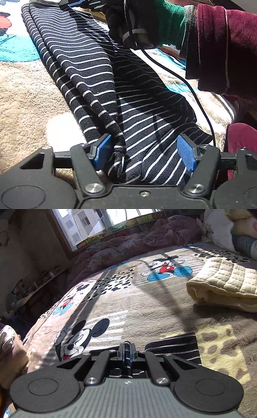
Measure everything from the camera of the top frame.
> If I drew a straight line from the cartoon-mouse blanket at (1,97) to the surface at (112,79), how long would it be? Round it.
13 cm
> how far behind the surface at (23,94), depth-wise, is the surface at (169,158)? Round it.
3 cm
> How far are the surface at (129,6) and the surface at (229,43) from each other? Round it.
15 cm
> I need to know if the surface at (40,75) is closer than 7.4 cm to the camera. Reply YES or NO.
NO
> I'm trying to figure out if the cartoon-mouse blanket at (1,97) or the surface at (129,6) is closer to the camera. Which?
The cartoon-mouse blanket at (1,97)
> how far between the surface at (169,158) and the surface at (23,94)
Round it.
16 cm
